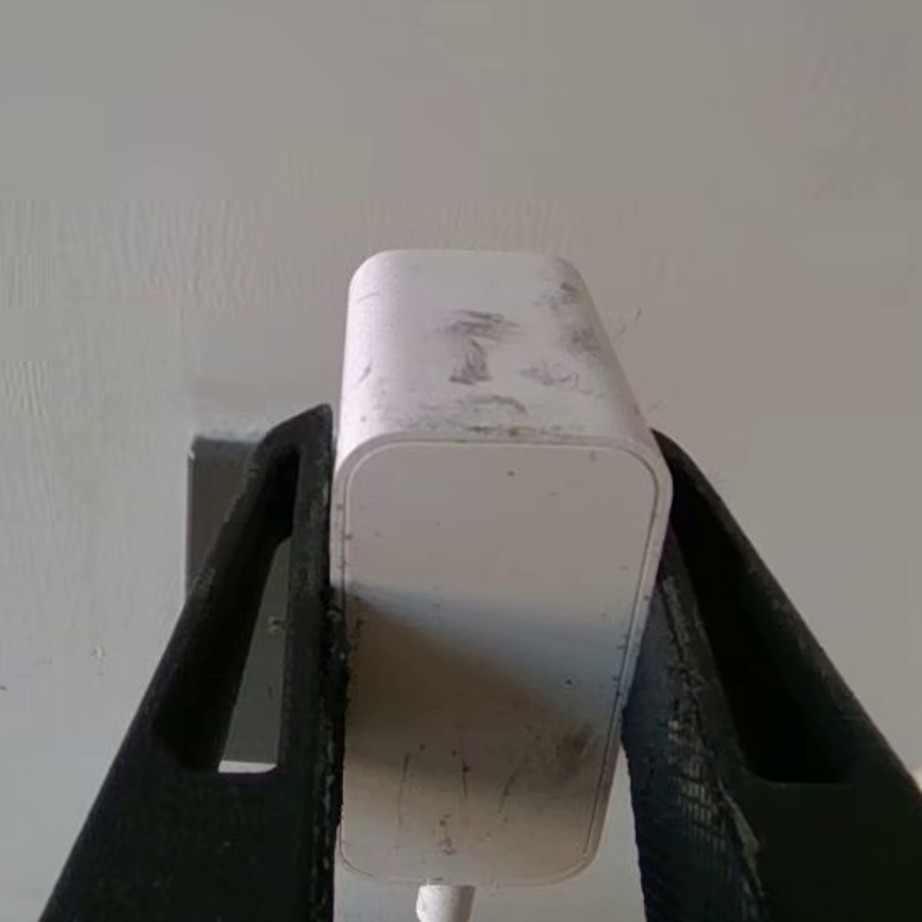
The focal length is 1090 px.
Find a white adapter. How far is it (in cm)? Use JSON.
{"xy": [502, 476], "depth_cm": 9.0}
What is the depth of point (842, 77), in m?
0.213
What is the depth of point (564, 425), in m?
0.090
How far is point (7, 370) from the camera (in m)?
0.227
